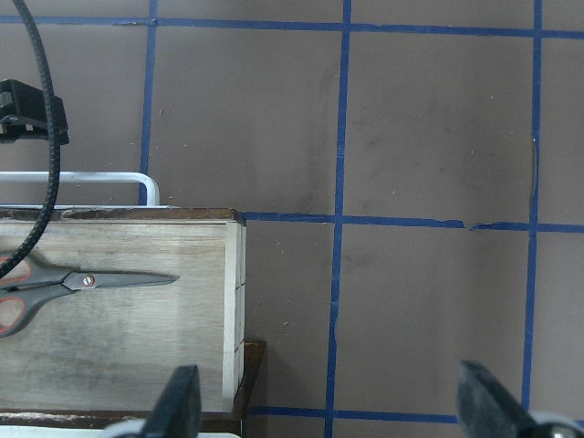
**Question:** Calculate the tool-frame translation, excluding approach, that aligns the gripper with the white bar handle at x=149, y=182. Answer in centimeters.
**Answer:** It's 14.2 centimeters left and 6.9 centimeters up in the gripper's frame.

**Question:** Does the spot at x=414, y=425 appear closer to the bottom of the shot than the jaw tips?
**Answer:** Yes.

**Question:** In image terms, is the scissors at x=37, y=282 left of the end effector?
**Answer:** Yes.

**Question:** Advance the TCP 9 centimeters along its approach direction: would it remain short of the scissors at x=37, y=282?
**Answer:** Yes.

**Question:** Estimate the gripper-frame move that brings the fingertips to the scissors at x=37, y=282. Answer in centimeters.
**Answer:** Using the gripper's own axes, the move from the fingertips to the scissors at x=37, y=282 is 25.2 centimeters left, 2.4 centimeters down and 22.8 centimeters forward.

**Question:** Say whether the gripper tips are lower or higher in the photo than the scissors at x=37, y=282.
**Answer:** In the photo, the gripper tips appear lower than the scissors at x=37, y=282.

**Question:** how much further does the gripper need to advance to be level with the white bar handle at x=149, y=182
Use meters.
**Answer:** 0.220 meters or so.

